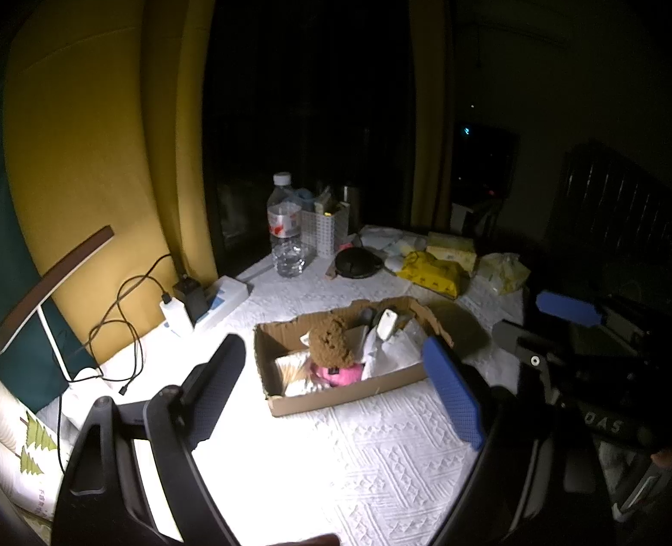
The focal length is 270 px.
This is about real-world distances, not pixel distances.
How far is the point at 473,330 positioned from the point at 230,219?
687 mm

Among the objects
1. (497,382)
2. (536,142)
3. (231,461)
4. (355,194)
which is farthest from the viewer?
(536,142)

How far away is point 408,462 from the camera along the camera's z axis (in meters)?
0.258

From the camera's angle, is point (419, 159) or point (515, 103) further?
point (515, 103)

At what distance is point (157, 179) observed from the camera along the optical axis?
29.8cm

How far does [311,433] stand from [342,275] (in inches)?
13.33

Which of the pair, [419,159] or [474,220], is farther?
[474,220]

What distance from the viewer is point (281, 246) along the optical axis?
53.1cm

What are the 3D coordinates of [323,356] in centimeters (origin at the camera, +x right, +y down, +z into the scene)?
(-1.6, 10.8, 32.9)

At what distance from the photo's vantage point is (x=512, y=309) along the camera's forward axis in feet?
1.614

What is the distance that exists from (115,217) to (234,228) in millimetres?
489

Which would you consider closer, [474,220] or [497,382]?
[497,382]

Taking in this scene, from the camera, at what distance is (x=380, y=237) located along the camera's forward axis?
0.668 meters

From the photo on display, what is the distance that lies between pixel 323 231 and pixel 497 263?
0.425 metres

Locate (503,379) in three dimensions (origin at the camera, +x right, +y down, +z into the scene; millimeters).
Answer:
(282, 179, 351)

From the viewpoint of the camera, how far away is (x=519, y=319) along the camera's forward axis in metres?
0.468

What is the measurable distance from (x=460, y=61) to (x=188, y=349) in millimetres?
2337

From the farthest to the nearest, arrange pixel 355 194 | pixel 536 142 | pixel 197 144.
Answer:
1. pixel 536 142
2. pixel 355 194
3. pixel 197 144

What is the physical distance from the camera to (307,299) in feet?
1.704

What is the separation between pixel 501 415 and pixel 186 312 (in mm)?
427

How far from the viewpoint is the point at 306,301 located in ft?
1.685

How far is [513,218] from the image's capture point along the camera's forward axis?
174.2 cm

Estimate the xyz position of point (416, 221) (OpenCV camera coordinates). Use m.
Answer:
(0.317, -0.201, 0.991)
